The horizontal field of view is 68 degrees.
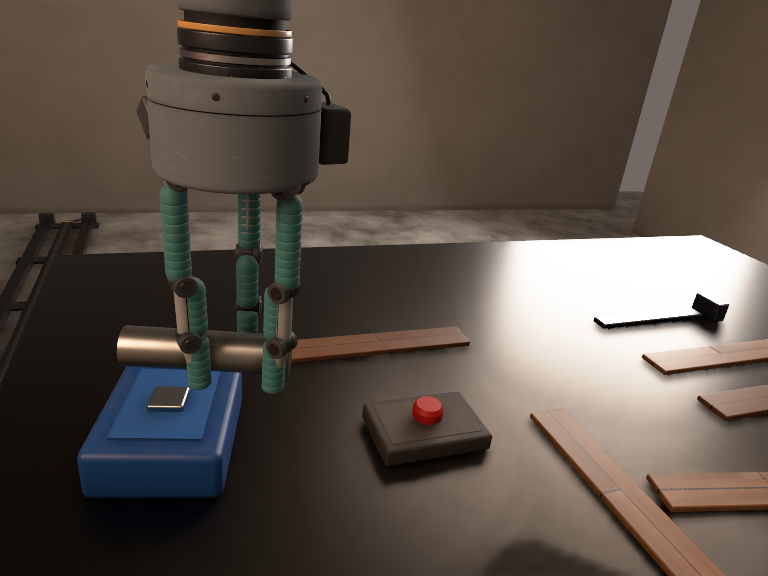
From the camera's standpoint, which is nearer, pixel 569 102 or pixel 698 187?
pixel 698 187

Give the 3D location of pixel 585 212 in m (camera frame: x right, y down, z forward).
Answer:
(1.525, -0.571, 4.332)

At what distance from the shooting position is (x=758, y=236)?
311.9 centimetres

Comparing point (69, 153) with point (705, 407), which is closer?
point (705, 407)

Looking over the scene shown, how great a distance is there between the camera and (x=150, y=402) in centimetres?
57.8

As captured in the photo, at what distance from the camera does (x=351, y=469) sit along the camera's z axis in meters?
0.61

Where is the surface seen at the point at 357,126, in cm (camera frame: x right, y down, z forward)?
(-16.5, -100.4, 355.9)

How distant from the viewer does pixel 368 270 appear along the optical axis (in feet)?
3.61

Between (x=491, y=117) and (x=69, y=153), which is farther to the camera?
(x=491, y=117)

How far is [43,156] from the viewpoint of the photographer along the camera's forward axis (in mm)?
3068

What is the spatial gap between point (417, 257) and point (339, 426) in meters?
0.57

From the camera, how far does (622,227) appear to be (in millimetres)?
4070

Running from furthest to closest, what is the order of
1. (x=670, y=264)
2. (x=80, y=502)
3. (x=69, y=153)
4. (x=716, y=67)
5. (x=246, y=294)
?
(x=716, y=67) > (x=69, y=153) > (x=670, y=264) > (x=80, y=502) > (x=246, y=294)

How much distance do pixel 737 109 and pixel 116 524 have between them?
3.68m

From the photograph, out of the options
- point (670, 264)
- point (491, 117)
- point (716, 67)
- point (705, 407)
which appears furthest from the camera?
point (491, 117)

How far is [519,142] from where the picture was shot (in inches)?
156.84

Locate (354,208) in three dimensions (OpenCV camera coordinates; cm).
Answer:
(-19.5, -52.6, 379.0)

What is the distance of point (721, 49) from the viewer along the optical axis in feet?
10.72

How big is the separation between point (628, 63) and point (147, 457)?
432.7cm

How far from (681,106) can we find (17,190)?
3.90 meters

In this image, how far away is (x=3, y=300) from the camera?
2.20 m

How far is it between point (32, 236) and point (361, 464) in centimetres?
277.9

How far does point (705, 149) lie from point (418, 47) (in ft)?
5.96
